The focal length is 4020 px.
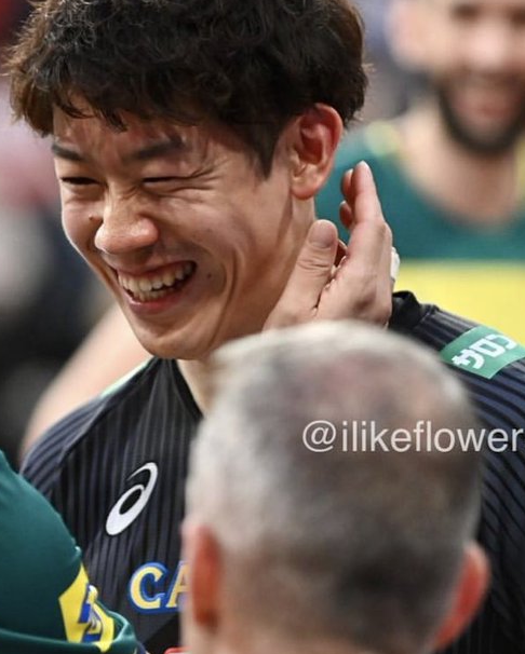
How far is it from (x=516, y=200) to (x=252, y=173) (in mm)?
5222

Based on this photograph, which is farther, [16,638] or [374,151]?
[374,151]

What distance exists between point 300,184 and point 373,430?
2.15 m

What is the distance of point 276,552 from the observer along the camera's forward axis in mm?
3143

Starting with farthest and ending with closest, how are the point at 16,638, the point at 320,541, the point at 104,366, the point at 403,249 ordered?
the point at 403,249
the point at 104,366
the point at 16,638
the point at 320,541

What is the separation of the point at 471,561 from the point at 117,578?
2048mm

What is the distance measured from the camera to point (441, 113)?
10.4 m

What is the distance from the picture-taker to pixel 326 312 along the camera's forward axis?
5.04 meters

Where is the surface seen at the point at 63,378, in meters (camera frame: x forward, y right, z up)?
(8.63, -0.43, -0.11)

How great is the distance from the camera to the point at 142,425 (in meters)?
5.64

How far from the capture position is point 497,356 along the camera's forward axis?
515 centimetres

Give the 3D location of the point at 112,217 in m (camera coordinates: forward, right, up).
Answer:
(5.27, -0.20, 0.14)

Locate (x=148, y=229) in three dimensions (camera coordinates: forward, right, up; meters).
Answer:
(5.23, -0.15, 0.13)

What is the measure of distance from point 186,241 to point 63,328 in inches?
443

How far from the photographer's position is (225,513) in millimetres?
3224

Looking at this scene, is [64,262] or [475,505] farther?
[64,262]

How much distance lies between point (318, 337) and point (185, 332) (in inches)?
76.6

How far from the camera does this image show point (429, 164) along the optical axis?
33.6 feet

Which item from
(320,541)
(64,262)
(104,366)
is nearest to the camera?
(320,541)

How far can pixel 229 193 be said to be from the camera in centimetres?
525

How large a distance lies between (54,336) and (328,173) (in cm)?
1101

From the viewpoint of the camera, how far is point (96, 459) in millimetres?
5647

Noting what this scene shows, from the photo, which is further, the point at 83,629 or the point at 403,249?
the point at 403,249
